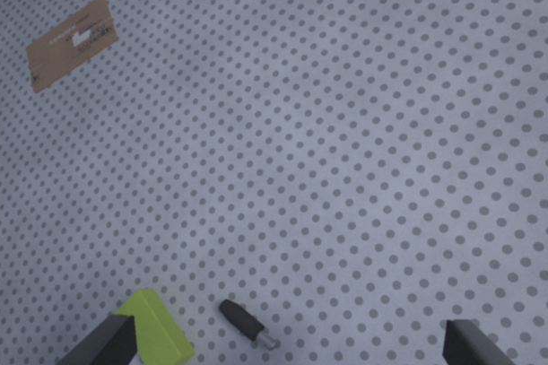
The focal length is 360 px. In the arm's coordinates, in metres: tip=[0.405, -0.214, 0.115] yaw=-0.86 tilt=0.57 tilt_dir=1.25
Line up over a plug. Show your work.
Plug: at (246, 323)
Spot straight below the gripper: (351, 314)
Gap right in the image ~ -0.053 m
Gap up in the image ~ -0.005 m
Image right, in the arm's axes = (cos(yaw), sin(yaw)) = (cos(-0.86), sin(-0.86)) = (0.652, -0.758)
Image up, in the arm's axes = (-sin(yaw), cos(yaw)) = (0.758, 0.652)
Move = gap right * image right + gap up * image up = -0.053 * (0.652, -0.758) + (-0.005) * (0.758, 0.652) = (-0.038, 0.037) m
New position = tip + move = (0.405, -0.214) + (-0.038, 0.037) = (0.367, -0.177) m
Length of the move = sqrt((-0.038)**2 + 0.037**2) = 0.053 m
Already lined up (within 0.02 m)? 0.053 >= 0.02, so no
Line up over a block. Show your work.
Block: at (157, 334)
Spot straight below the gripper: (351, 314)
Gap right in the image ~ -0.103 m
Gap up in the image ~ -0.013 m
Image right, in the arm's axes = (cos(yaw), sin(yaw)) = (cos(-0.86), sin(-0.86)) = (0.652, -0.758)
Image up, in the arm's axes = (-sin(yaw), cos(yaw)) = (0.758, 0.652)
Move = gap right * image right + gap up * image up = -0.103 * (0.652, -0.758) + (-0.013) * (0.758, 0.652) = (-0.077, 0.070) m
New position = tip + move = (0.405, -0.214) + (-0.077, 0.070) = (0.328, -0.144) m
Length of the move = sqrt((-0.077)**2 + 0.070**2) = 0.104 m
Already lined up (within 0.02 m)? 0.104 >= 0.02, so no
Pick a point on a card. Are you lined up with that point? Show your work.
Card: at (71, 43)
Spot straight below the gripper: (351, 314)
Gap right in the image ~ -0.226 m
Gap up in the image ~ 0.206 m
Image right, in the arm's axes = (cos(yaw), sin(yaw)) = (cos(-0.86), sin(-0.86)) = (0.652, -0.758)
Image up, in the arm's axes = (-sin(yaw), cos(yaw)) = (0.758, 0.652)
Move = gap right * image right + gap up * image up = -0.226 * (0.652, -0.758) + 0.206 * (0.758, 0.652) = (0.009, 0.306) m
New position = tip + move = (0.405, -0.214) + (0.009, 0.306) = (0.414, 0.092) m
Length of the move = sqrt(0.009**2 + 0.306**2) = 0.306 m
Lined up (within 0.02 m)? 0.306 >= 0.02, so no
